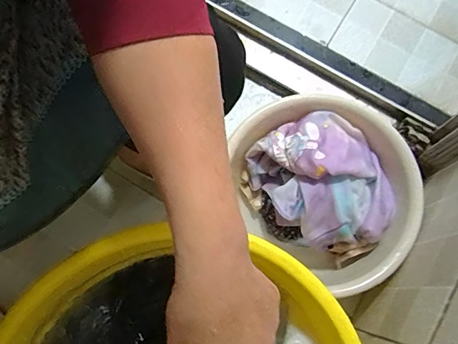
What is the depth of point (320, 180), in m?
0.605
